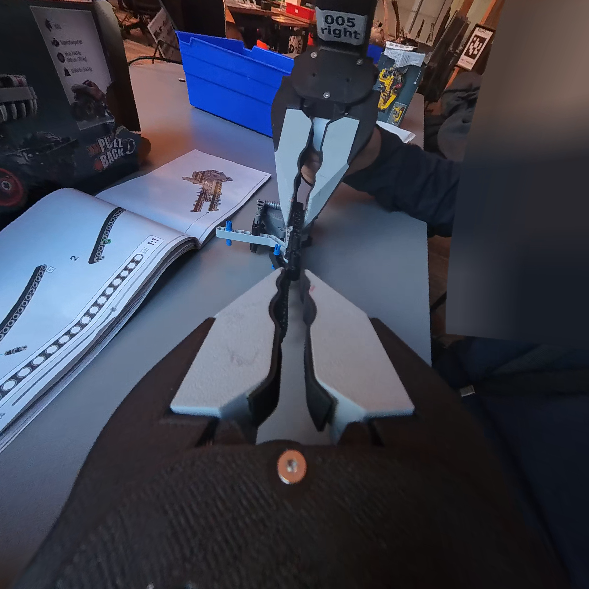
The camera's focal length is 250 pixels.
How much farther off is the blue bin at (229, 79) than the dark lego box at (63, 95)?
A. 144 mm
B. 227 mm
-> B.
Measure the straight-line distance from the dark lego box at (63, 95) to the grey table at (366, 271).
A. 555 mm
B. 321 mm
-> B.
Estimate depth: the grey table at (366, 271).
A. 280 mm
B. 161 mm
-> A.
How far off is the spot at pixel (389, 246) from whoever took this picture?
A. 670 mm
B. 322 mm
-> B.
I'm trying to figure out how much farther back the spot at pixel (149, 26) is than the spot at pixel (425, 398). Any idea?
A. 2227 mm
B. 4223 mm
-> A.
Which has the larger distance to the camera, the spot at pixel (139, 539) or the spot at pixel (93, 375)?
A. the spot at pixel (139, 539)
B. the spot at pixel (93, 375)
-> B.
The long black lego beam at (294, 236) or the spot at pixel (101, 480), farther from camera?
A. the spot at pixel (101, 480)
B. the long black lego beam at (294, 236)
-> B.
